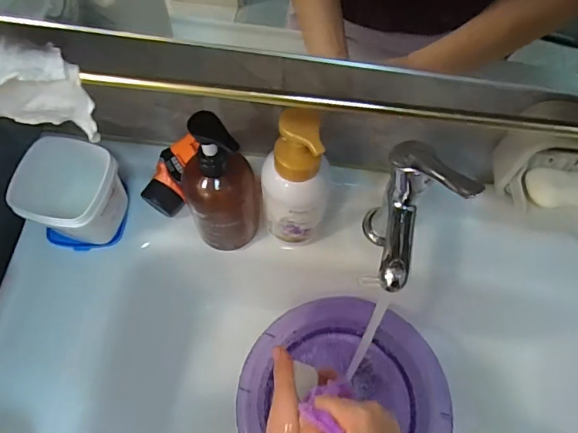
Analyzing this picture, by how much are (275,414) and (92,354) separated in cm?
25.9

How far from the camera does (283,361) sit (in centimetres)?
43.5

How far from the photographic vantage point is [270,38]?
0.720 meters

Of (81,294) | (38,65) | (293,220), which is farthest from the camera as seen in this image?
(81,294)

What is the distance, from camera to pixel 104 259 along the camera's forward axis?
57.4 centimetres

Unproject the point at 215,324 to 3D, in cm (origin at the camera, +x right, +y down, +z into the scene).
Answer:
(-10.3, 15.3, 65.6)

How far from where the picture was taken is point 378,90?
1.524 feet

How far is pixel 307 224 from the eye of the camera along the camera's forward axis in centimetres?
53.3

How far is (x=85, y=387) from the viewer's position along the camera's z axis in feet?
1.755

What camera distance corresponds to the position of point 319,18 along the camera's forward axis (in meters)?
0.546

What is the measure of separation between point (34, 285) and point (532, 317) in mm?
650

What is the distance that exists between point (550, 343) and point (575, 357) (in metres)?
0.032

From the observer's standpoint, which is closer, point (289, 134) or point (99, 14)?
point (289, 134)

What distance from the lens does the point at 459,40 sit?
20.89 inches

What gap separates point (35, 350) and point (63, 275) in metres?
0.089

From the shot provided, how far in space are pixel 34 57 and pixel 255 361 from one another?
0.410 meters

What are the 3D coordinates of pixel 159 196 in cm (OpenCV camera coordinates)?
(-15.7, -2.4, 56.4)

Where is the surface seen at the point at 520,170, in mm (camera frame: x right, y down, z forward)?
(230, -46, 463)

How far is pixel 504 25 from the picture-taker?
1.665 ft

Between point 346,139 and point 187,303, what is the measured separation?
30.5 centimetres

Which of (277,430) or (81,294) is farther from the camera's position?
(81,294)

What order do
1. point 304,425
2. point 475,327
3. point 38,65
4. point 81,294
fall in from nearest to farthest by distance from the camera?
point 38,65 < point 304,425 < point 81,294 < point 475,327
